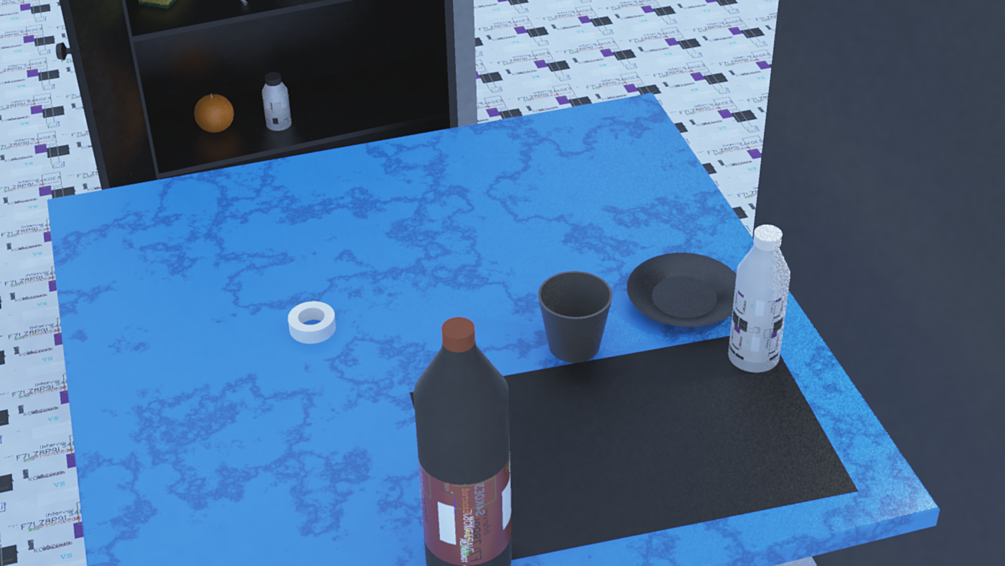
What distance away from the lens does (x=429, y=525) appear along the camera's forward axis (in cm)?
149.5

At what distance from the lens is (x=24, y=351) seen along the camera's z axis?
115.22 inches

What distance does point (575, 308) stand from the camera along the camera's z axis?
1817 millimetres

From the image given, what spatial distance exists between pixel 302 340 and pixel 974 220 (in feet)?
2.639

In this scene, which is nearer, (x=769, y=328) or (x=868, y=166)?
(x=769, y=328)

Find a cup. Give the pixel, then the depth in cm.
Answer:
(576, 302), 181.3 cm

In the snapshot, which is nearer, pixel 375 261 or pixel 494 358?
pixel 494 358

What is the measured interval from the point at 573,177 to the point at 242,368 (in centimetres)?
54.8

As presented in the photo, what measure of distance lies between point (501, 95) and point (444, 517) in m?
2.230

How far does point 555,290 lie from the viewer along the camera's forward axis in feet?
5.894

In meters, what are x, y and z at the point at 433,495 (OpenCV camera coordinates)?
(-0.066, 0.202, 1.459)

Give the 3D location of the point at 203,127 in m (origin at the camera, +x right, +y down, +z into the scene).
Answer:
(-0.570, -0.296, 2.926)

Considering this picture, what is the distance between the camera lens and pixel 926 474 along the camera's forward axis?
2.050 meters

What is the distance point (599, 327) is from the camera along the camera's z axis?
1758 millimetres

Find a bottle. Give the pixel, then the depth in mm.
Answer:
[759, 303], 1706 mm

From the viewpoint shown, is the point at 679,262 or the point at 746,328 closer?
the point at 746,328

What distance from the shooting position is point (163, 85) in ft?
9.808

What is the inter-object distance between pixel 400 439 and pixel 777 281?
451 mm

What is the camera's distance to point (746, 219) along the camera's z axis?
10.533ft
